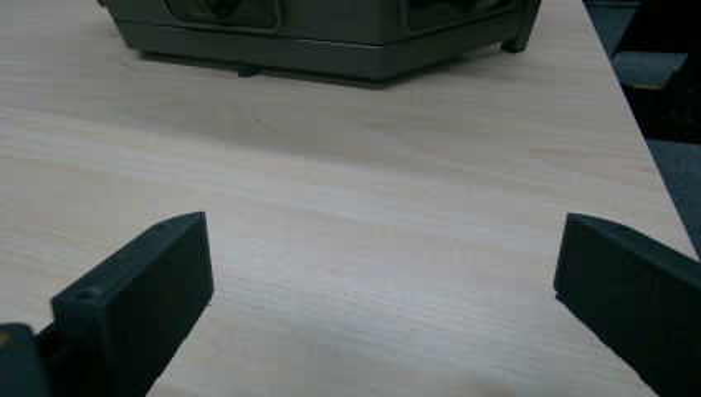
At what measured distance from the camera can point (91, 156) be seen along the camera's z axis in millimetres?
225

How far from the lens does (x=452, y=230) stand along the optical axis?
0.177 meters

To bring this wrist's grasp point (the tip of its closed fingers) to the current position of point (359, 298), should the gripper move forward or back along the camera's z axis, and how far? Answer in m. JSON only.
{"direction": "forward", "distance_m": 0.039}

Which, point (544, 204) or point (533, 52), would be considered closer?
point (544, 204)

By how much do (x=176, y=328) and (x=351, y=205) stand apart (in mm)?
122

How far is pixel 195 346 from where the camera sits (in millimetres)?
138

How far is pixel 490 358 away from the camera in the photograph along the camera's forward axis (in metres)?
0.133

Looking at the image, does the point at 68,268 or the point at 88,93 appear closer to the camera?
the point at 68,268

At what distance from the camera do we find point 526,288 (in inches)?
6.04

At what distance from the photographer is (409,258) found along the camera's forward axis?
0.165m

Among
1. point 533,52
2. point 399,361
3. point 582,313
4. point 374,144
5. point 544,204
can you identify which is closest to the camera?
point 582,313

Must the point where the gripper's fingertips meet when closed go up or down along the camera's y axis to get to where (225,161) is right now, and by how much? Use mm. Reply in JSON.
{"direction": "up", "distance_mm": 29}

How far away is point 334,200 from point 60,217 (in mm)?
145

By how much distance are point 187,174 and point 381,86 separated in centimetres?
15.7

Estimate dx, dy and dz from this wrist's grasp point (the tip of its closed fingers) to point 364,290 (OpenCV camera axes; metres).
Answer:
(-0.003, 0.033, 0.042)

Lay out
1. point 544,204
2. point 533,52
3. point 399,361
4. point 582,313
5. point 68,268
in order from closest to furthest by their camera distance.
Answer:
point 582,313 → point 399,361 → point 68,268 → point 544,204 → point 533,52

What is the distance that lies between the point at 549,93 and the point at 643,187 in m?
0.104

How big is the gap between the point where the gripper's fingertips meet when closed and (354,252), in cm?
6.0

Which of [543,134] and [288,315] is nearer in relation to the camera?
[288,315]

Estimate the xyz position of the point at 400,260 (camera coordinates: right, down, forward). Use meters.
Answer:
(0.023, 0.029, 0.165)

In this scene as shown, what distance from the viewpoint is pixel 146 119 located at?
25.4 centimetres

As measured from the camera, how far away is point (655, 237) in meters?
0.172

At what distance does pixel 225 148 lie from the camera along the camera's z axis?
0.747 feet

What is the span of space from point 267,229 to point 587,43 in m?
0.343

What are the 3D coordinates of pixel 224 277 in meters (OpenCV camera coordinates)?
(-0.056, 0.035, 0.160)

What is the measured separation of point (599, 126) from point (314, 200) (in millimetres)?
197

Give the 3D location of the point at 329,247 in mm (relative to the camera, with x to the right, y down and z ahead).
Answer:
(-10, 23, 171)
